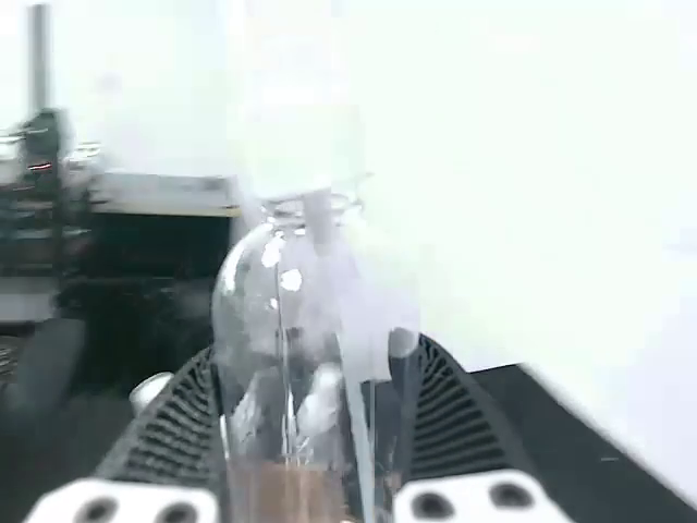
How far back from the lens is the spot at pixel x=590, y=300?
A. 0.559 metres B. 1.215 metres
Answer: A
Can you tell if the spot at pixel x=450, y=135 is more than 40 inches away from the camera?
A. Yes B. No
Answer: B
